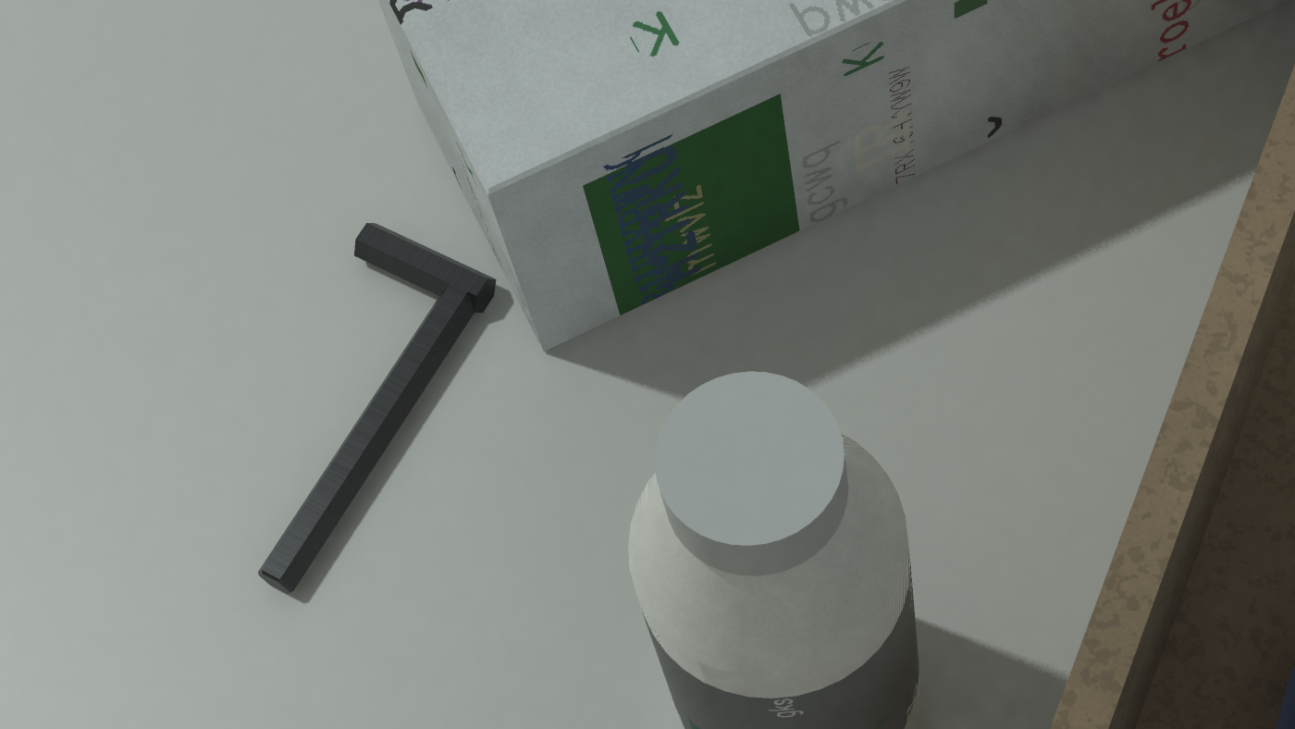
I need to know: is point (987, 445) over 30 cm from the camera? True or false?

True

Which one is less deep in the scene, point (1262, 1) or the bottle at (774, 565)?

The bottle at (774, 565)

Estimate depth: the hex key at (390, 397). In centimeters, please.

~53.9 cm

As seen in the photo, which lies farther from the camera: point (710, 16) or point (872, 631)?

Point (710, 16)

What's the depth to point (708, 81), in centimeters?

~49.1 cm

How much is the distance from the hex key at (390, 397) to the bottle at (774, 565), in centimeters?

~15.5 cm

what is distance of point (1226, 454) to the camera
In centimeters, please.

~49.2 cm

